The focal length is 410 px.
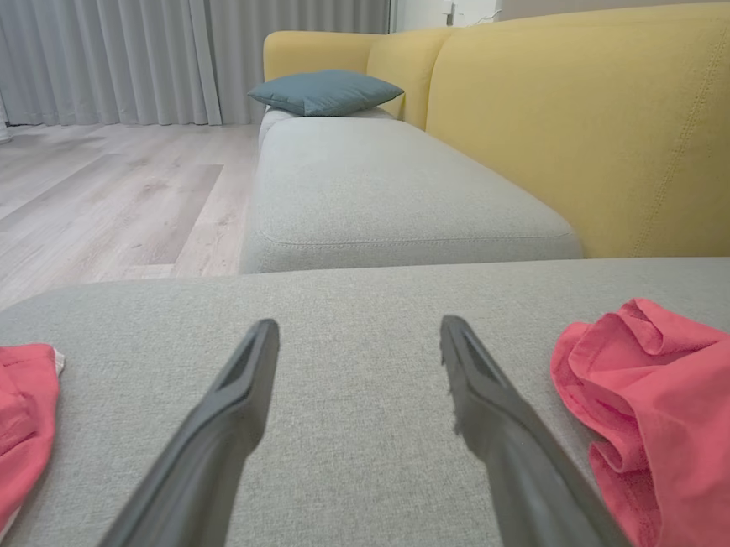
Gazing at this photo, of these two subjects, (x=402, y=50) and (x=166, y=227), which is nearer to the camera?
(x=166, y=227)

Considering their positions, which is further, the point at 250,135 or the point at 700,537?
the point at 250,135

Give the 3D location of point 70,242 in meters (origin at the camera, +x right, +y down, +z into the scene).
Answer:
(-0.979, -0.106, 1.328)

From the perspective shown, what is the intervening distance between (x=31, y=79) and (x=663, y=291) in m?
4.198

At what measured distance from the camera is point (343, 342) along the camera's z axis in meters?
0.317

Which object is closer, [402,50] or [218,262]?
[218,262]

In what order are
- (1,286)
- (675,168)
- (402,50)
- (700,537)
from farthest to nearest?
(402,50) → (1,286) → (675,168) → (700,537)

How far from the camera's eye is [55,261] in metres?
1.209

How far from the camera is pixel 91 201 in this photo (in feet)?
5.529

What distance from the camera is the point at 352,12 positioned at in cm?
330.5

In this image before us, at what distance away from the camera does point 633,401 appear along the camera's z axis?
20.9cm

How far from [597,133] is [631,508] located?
68.4 centimetres

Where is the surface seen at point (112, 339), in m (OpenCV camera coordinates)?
(-0.204, 0.053, 0.322)

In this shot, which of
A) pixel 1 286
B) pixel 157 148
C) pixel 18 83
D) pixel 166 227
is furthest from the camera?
pixel 18 83

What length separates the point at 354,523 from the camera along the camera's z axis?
0.637 feet

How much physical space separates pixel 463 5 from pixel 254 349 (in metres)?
2.328

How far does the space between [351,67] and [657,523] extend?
111.89 inches

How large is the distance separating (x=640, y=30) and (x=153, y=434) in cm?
85.4

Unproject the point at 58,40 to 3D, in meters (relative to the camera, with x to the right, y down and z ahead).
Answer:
(-2.294, -1.751, 3.006)

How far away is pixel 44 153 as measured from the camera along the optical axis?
239.1 cm

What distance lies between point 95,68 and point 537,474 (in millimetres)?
4055

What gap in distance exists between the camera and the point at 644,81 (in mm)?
627

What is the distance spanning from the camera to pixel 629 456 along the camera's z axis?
19.8 centimetres
